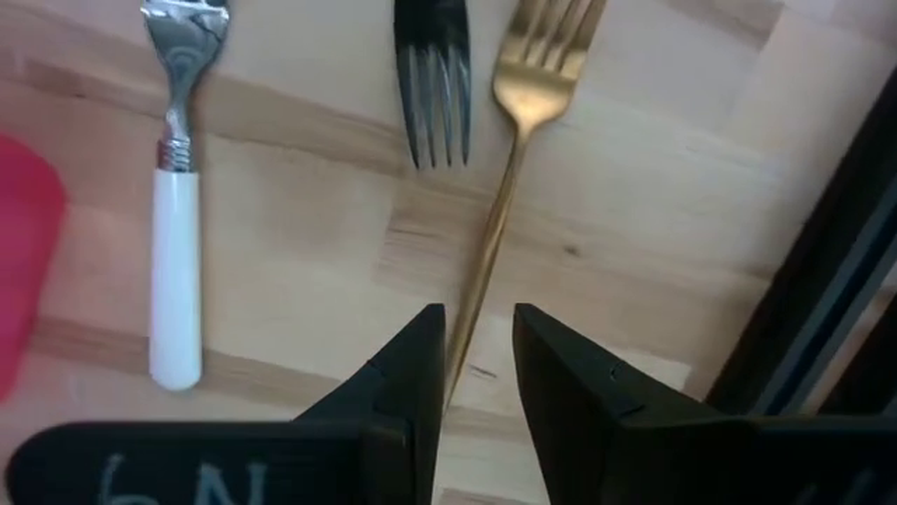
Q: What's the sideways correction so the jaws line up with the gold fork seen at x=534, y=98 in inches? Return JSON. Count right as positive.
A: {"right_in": 0.8}
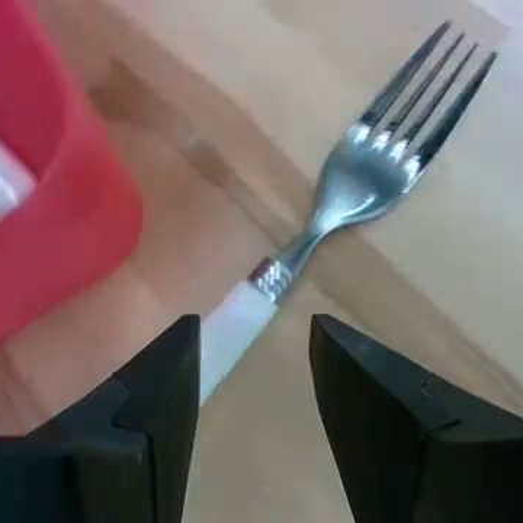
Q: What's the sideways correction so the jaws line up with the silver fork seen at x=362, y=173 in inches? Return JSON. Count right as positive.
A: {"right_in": 1.2}
